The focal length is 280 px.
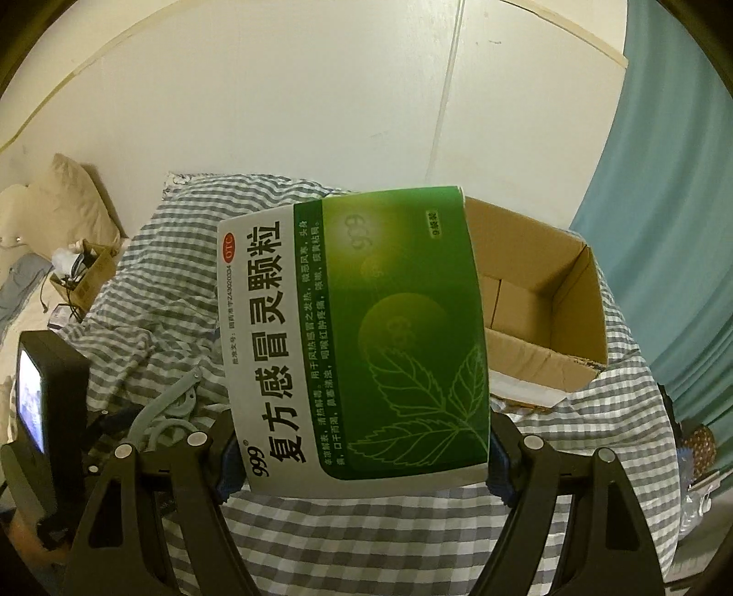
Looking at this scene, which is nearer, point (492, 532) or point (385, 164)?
point (492, 532)

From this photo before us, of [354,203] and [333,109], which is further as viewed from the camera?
[333,109]

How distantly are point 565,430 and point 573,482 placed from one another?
0.765 feet

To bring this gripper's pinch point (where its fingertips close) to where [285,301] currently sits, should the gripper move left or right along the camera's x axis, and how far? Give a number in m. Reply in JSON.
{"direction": "left", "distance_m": 0.022}

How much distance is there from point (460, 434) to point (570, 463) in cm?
3.9

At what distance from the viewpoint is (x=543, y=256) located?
0.311 metres

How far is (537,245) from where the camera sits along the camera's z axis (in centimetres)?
30.5

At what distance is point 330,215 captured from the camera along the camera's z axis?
73mm

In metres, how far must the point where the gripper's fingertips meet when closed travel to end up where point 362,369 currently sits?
0.064

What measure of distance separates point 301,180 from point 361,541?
524mm

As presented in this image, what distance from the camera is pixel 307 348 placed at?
71 millimetres

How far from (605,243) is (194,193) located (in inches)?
36.30

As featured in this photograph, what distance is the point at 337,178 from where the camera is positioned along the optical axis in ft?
1.603

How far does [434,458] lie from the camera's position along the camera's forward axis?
0.067 meters

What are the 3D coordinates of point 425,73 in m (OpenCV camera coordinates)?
(0.093, -0.366, 0.325)

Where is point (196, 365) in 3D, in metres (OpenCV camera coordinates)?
(-0.170, 0.058, 0.243)

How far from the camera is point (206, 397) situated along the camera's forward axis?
22.3 centimetres

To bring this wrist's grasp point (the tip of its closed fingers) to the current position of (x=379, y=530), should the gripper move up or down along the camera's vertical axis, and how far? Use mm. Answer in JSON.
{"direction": "down", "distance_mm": 98}

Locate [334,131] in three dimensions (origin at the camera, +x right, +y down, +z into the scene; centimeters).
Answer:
(-5.6, -30.4, 42.1)

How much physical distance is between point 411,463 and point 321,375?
3.4 centimetres

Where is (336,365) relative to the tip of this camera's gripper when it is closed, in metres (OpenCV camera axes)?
(-0.009, -0.022, -0.060)

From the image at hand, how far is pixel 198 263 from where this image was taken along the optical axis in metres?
0.371

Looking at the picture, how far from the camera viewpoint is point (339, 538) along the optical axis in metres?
0.128

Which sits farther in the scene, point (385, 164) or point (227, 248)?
point (385, 164)

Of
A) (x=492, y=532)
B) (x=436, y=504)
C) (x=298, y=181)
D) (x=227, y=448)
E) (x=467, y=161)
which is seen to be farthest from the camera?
(x=298, y=181)

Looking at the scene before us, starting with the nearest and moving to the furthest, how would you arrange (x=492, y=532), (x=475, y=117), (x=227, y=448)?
(x=227, y=448)
(x=492, y=532)
(x=475, y=117)

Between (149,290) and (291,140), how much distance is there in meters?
0.351
